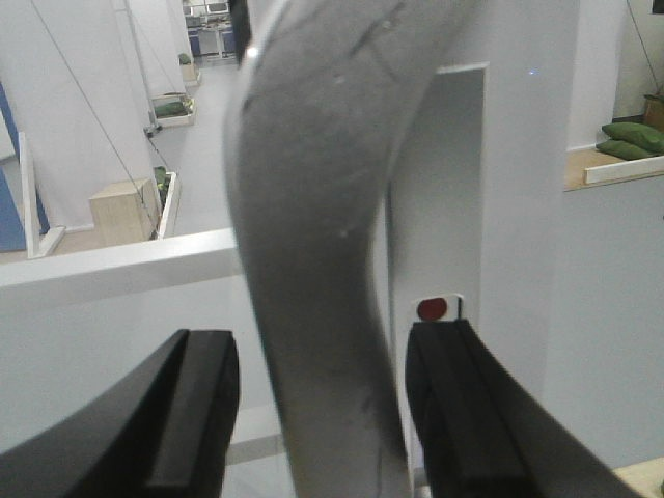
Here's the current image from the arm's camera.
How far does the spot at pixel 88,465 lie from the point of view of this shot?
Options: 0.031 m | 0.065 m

0.065 m

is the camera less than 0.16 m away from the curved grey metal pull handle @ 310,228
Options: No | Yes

Yes

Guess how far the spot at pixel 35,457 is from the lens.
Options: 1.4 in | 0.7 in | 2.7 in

2.7 in

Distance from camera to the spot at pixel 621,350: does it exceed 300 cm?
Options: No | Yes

No

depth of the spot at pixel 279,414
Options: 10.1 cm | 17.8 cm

10.1 cm

